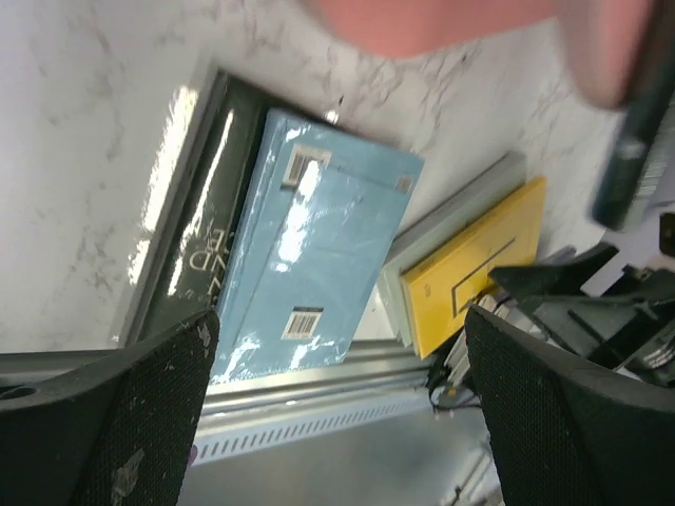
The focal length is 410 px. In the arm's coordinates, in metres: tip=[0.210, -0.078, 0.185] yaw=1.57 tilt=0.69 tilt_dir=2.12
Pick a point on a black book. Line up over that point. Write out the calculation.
Black book: pixel (181, 246)
Going straight down, the gripper lands at: (198, 181)
Gap right in the picture ≈ -0.019 m
Gap up in the picture ≈ -0.041 m
Picture right, in the arm's axes = (cos(yaw), sin(yaw)) = (cos(1.57), sin(1.57)) = (0.001, 1.000)
Picture up, in the arm's axes = (-sin(yaw), cos(yaw)) = (-1.000, 0.001)
Move = gap right × picture right + gap up × picture up = -0.019 × (0.001, 1.000) + (-0.041) × (-1.000, 0.001) = (0.041, -0.019) m
New position = tip + move = (0.210, -0.078) + (0.041, -0.019) = (0.251, -0.097) m
Length of the move = √(0.041² + (-0.019)²) = 0.045 m
Lined up to begin with (within 0.02 m)? 0.045 ≥ 0.02, so no
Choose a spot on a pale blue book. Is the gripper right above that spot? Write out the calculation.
Pale blue book: pixel (316, 269)
Going straight down, the gripper lands at: (198, 181)
Gap right in the picture ≈ 0.076 m
Gap up in the picture ≈ -0.088 m
Picture right, in the arm's axes = (cos(yaw), sin(yaw)) = (cos(1.57), sin(1.57)) = (0.001, 1.000)
Picture up, in the arm's axes = (-sin(yaw), cos(yaw)) = (-1.000, 0.001)
Move = gap right × picture right + gap up × picture up = 0.076 × (0.001, 1.000) + (-0.088) × (-1.000, 0.001) = (0.088, 0.076) m
New position = tip + move = (0.210, -0.078) + (0.088, 0.076) = (0.298, -0.002) m
Length of the move = √(0.088² + 0.076²) = 0.116 m
Lined up (within 0.02 m)? 0.116 ≥ 0.02, so no
